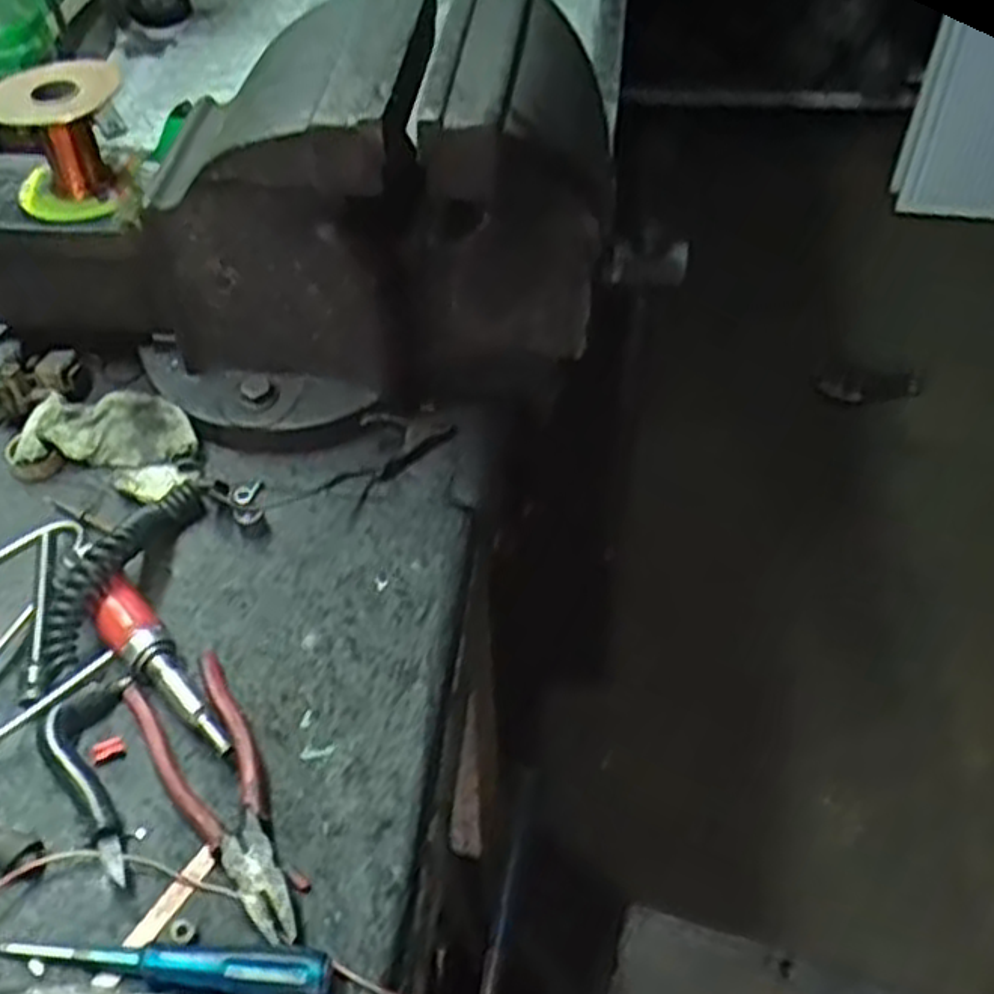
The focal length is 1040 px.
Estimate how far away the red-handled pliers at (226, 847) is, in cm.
63.4
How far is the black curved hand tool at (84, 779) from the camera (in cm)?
64.5
